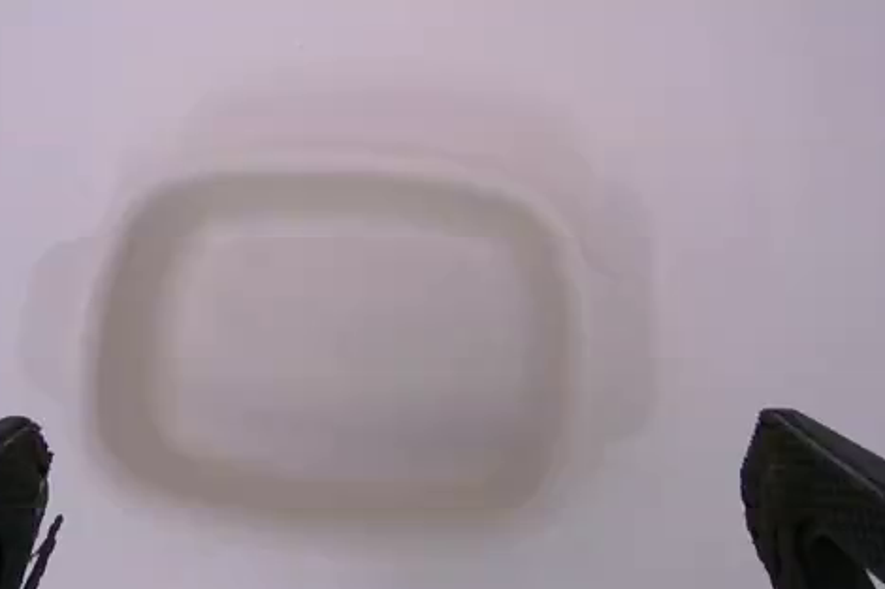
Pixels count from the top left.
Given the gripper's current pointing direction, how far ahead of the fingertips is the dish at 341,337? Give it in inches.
7 inches

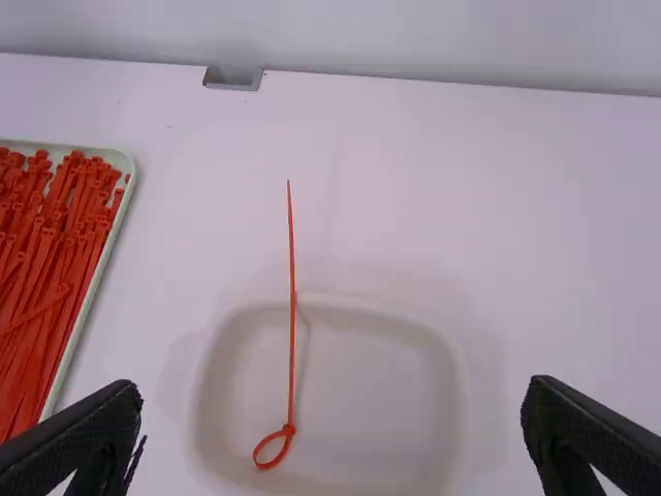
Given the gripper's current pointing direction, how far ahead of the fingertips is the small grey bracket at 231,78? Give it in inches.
17 inches

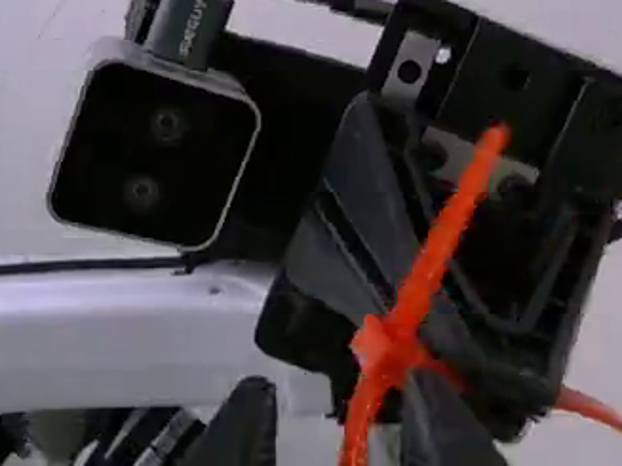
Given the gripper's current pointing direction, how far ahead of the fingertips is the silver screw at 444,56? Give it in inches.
4 inches

